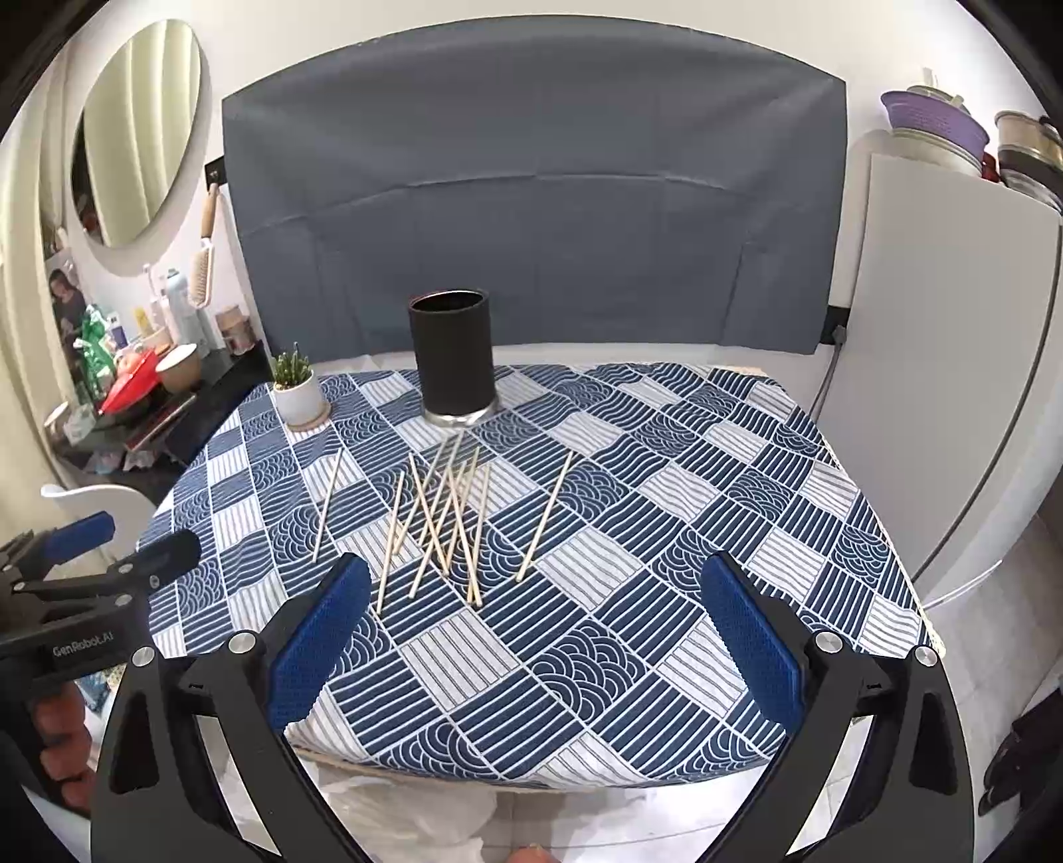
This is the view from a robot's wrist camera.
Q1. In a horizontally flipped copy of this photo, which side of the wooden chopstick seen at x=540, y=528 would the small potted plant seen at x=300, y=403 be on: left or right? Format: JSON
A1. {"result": "right"}

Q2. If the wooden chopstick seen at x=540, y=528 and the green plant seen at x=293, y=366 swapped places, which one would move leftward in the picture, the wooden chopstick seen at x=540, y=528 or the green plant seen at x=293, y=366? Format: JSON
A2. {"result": "the wooden chopstick"}

